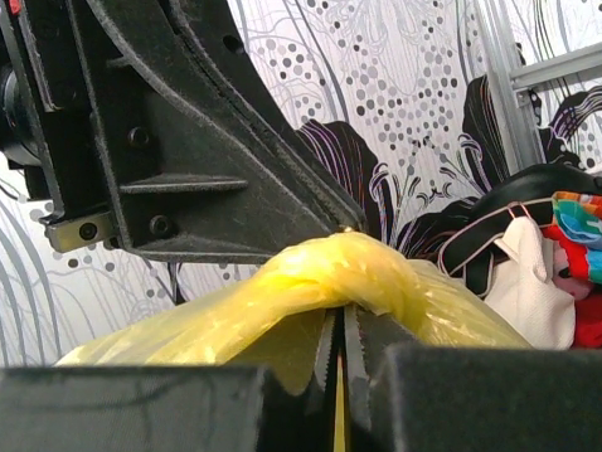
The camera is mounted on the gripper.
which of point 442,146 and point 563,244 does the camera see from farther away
Point 442,146.
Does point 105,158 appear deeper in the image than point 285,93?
No.
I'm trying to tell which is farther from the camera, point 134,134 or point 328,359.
Point 134,134.
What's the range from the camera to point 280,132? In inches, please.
5.6 inches.
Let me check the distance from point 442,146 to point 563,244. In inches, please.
10.7 inches.
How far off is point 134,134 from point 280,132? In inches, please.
1.8 inches.
